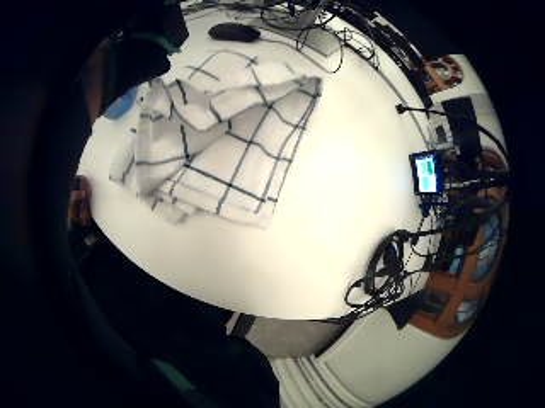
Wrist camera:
3D dist the point at (290,201) to the point at (200,230):
5 in
the point at (377,147) depth (from camera):
9 in
farther from lens, the point at (378,118) or the point at (290,201):
the point at (378,118)
distance between the point at (326,160) and the point at (377,147):
6 in
the point at (247,260) depth (from camera):
7 in
the point at (259,310) depth (from camera):
7 in
the point at (200,230) range from camera:
6 in
